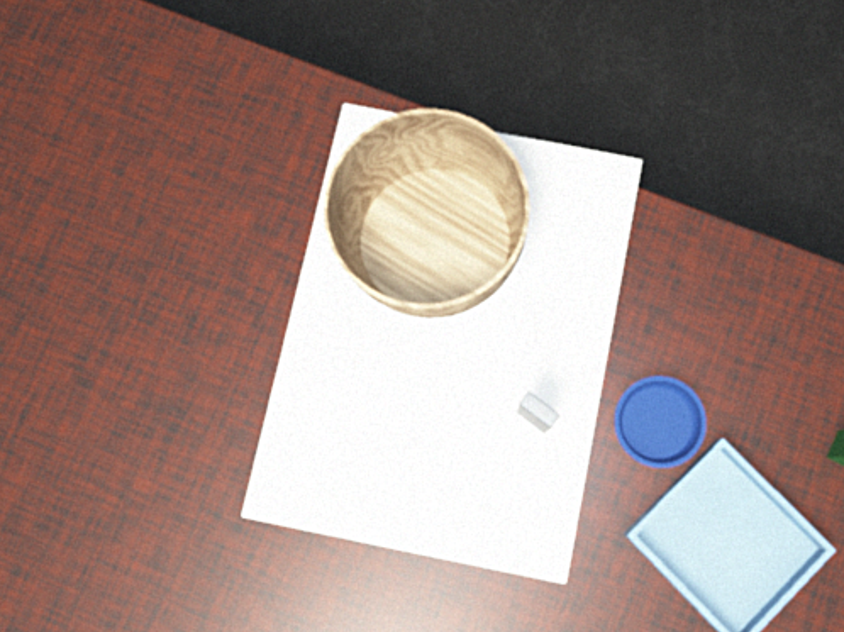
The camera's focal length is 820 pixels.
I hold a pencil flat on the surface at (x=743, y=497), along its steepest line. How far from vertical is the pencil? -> Approximately 90 degrees.
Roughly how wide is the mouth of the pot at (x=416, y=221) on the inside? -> Approximately 6 in.
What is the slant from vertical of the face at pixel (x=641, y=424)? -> Approximately 90 degrees.
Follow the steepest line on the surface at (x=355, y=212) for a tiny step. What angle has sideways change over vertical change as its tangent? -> Approximately 13 degrees.
